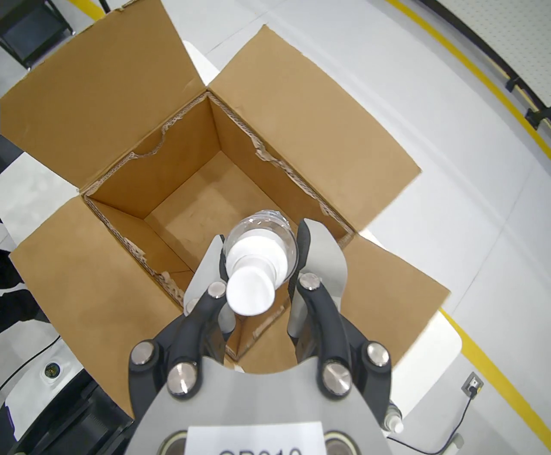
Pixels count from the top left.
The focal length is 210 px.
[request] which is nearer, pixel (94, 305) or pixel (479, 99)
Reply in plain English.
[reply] Between pixel (94, 305) and pixel (479, 99), the one more in the foreground is pixel (94, 305).
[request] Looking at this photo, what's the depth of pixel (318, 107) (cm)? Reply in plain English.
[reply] The depth of pixel (318, 107) is 28 cm.
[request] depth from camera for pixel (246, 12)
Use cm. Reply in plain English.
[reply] In this image, the depth of pixel (246, 12) is roughly 130 cm.
